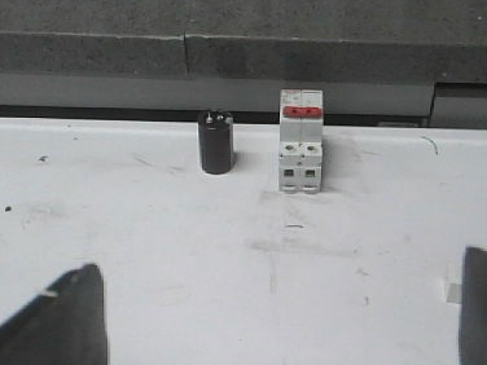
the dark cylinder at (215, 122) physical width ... 2.7 cm
